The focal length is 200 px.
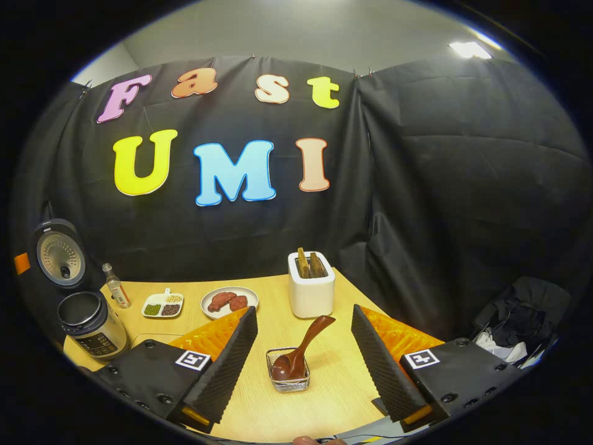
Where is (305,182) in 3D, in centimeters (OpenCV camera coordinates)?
(4.4, -22.9, 97.2)

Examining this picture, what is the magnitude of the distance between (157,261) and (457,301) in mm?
1412

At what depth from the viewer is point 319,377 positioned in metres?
0.309

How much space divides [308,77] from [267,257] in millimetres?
1184

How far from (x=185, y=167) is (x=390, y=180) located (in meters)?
1.013

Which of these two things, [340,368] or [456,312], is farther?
[456,312]

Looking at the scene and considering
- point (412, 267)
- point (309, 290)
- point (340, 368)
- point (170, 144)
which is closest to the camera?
point (340, 368)

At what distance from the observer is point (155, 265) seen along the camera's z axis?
29.45 inches

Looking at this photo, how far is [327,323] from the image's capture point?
0.989 feet

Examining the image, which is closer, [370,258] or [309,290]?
[309,290]

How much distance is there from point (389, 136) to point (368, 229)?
0.620m

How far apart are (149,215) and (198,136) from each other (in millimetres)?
455

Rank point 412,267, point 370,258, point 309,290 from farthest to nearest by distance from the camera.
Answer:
1. point 370,258
2. point 412,267
3. point 309,290

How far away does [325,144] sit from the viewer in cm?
97.7

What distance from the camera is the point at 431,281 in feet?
2.489

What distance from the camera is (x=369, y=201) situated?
3.516 feet

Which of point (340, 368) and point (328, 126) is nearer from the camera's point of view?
point (340, 368)

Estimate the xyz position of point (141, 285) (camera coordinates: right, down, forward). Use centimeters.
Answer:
(-72.2, 32.2, 66.0)

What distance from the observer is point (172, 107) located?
0.654 m

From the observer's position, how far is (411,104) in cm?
72.5

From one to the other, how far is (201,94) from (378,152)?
3.334 ft

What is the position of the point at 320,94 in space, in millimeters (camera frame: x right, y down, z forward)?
(126, -832, 913)

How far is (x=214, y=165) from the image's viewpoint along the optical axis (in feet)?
2.619
